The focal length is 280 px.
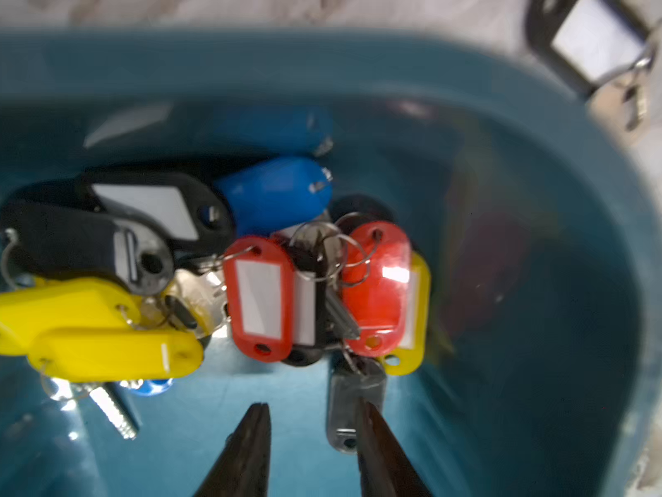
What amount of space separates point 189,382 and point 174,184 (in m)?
0.07

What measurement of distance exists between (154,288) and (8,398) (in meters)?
0.07

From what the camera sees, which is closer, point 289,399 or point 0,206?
point 0,206

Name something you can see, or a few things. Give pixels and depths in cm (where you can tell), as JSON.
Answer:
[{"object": "keys", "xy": [266, 279], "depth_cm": 7.8}, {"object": "storage box", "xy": [567, 129]}]

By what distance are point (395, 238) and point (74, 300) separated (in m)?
0.09

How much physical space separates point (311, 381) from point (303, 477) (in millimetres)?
51

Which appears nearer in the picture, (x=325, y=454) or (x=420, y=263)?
(x=420, y=263)

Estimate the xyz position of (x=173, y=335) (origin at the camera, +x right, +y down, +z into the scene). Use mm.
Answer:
(-48, 25, 82)

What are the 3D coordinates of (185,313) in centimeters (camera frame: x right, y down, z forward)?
(-4.6, 1.9, 8.5)

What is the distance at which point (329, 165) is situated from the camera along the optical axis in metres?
0.08

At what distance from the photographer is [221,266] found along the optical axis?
8.0 centimetres

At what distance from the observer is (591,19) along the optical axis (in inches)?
3.51

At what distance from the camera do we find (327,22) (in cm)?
8.1

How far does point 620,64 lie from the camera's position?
9.5cm

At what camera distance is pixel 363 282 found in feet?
0.28

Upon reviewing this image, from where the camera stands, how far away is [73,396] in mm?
96

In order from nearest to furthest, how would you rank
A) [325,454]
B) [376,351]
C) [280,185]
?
[280,185] → [376,351] → [325,454]

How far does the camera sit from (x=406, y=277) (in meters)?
0.09
